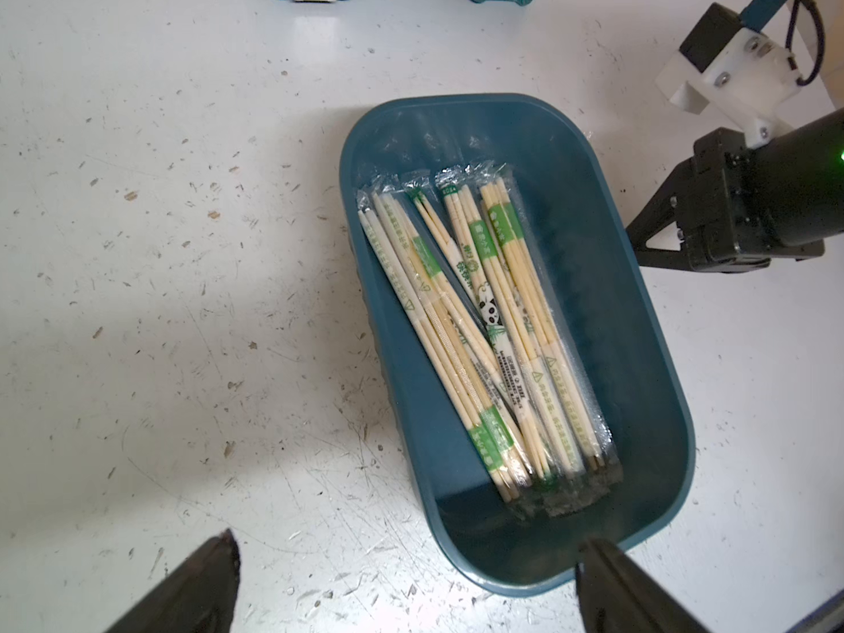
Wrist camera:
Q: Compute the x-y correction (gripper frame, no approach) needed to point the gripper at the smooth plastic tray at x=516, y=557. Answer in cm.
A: Move the gripper 5.5 centimeters right and 9.7 centimeters down.
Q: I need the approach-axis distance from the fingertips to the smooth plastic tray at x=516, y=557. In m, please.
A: That'd be 0.068 meters.
